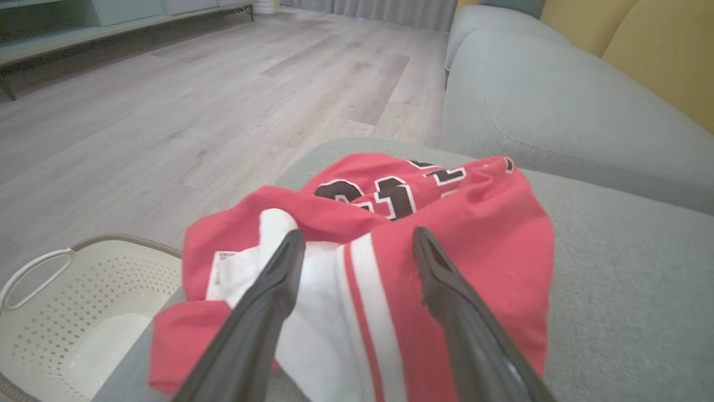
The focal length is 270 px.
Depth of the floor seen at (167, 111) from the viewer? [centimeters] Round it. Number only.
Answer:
110
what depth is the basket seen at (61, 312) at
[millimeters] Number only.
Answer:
422
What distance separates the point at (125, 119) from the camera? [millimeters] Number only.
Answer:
1025
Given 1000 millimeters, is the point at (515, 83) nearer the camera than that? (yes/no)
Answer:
yes
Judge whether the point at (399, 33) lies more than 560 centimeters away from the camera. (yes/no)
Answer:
no
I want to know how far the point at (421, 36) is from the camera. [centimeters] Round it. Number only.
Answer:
267
